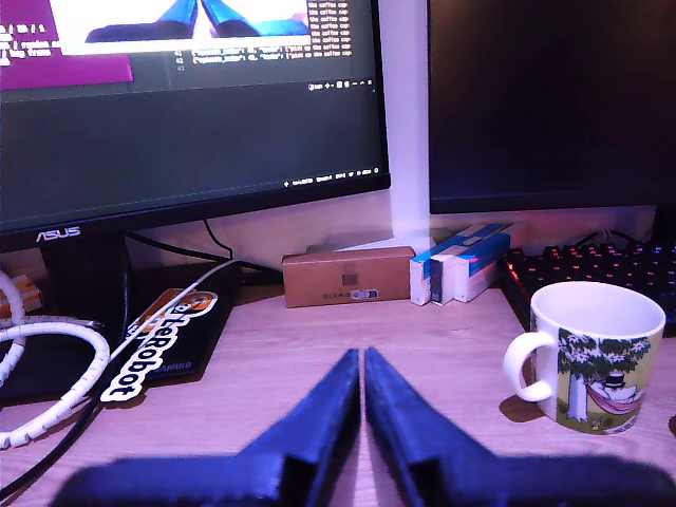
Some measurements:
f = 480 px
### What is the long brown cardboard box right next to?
The blue and white boxes

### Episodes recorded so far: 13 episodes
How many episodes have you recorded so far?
13 episodes

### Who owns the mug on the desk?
I can't tell from the photo.

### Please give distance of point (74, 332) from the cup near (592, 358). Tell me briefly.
My estimate is 17.3 inches.

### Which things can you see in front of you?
I can see two monitors, a mug, a keyboard, a brown cardboard box, some blue and white boxes, cables and a LeRobot sticker.

